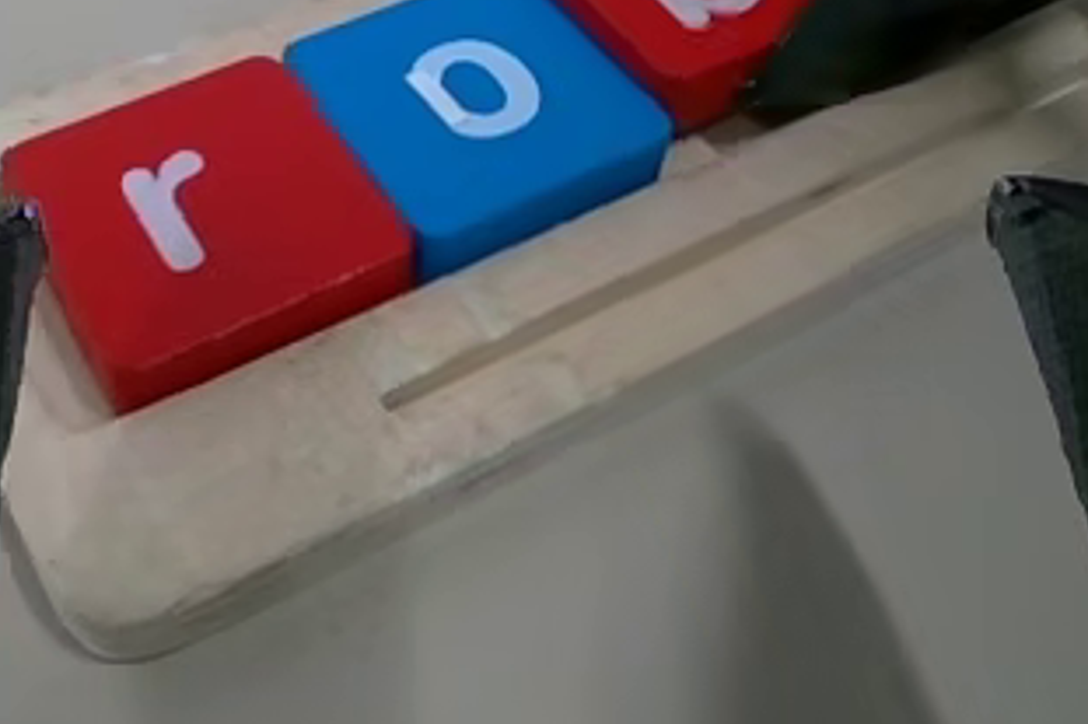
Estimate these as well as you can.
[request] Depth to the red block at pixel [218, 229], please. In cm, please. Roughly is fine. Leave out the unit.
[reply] 13
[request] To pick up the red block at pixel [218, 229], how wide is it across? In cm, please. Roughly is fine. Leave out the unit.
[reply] 3
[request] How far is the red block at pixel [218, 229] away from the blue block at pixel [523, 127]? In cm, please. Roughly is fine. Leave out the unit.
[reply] 3
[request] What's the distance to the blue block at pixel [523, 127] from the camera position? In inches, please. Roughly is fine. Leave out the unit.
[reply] 6
